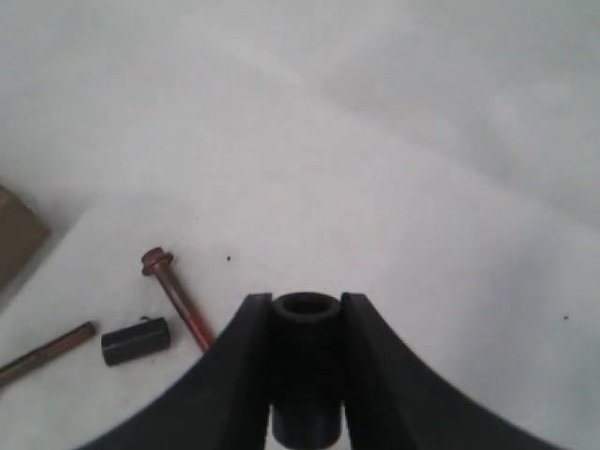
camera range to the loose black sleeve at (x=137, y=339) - 0.253 m
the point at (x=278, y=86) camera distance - 0.356 m
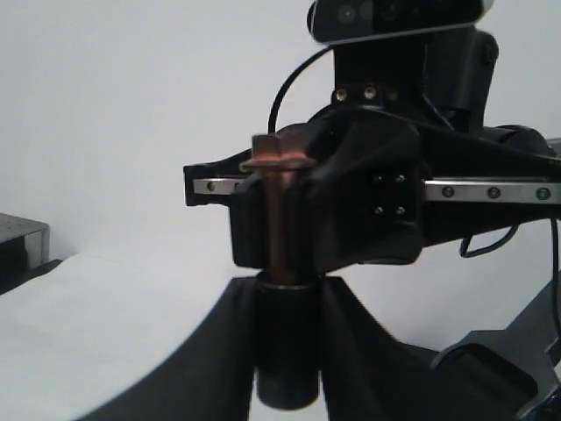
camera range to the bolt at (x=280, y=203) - 0.109 m
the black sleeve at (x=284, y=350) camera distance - 0.106 m
